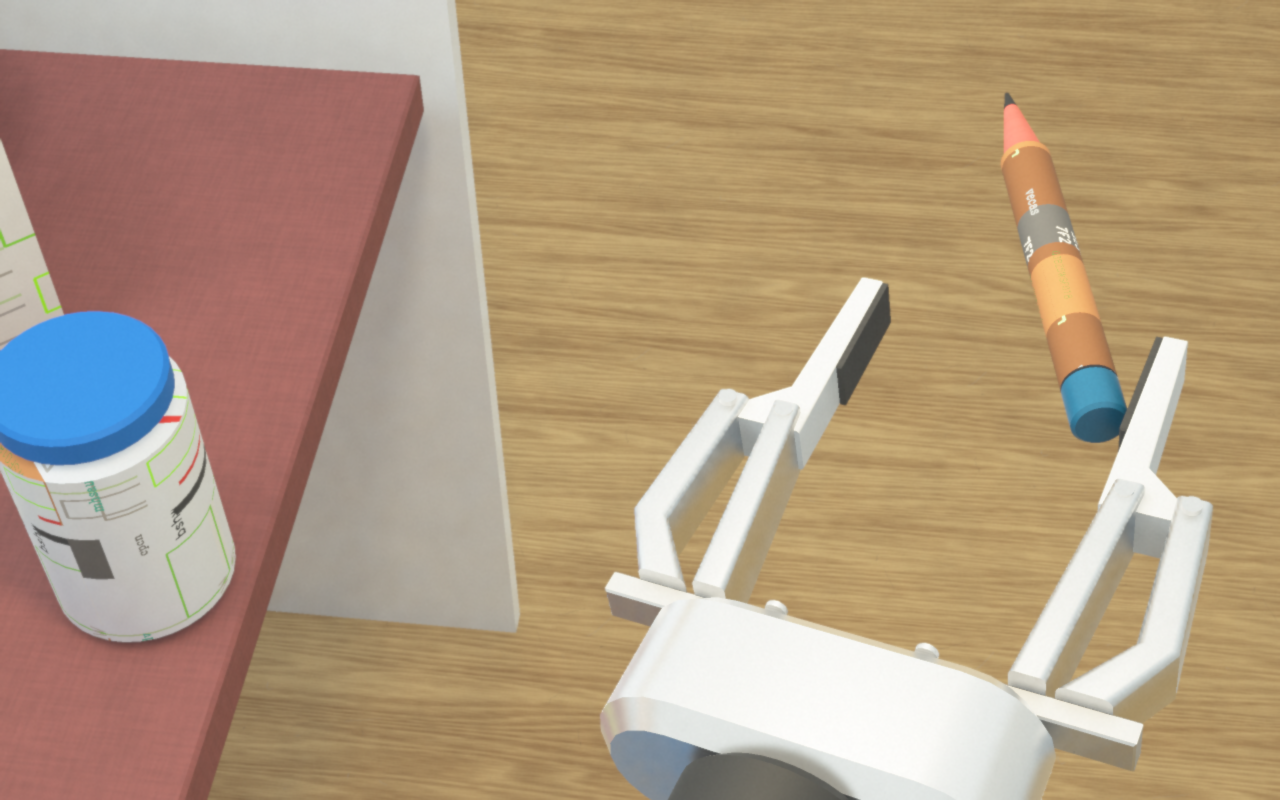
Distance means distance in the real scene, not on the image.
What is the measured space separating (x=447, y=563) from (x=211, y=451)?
0.65 meters

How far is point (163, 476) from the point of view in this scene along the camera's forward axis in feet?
2.27

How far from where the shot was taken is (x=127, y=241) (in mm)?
932

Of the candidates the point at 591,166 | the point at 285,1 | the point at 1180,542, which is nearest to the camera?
the point at 1180,542

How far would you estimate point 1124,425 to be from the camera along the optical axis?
407mm

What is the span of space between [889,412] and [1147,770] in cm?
43.6

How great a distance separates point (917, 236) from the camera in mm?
1875

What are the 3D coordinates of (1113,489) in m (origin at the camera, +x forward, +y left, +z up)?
(0.390, -0.107, -0.020)

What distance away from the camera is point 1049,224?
0.46 meters

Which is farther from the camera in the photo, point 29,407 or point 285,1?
point 285,1

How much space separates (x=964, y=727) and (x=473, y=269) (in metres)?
0.90

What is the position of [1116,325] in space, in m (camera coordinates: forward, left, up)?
(1.781, -0.490, 0.077)

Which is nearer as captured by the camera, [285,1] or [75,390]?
[75,390]

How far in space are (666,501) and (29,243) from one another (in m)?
0.51

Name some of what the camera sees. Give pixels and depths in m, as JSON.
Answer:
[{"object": "jar", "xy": [112, 476], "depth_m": 0.674}]

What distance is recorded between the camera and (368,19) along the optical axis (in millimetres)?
1059

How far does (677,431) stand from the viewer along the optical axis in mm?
1690

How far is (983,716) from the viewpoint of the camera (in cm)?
34.3
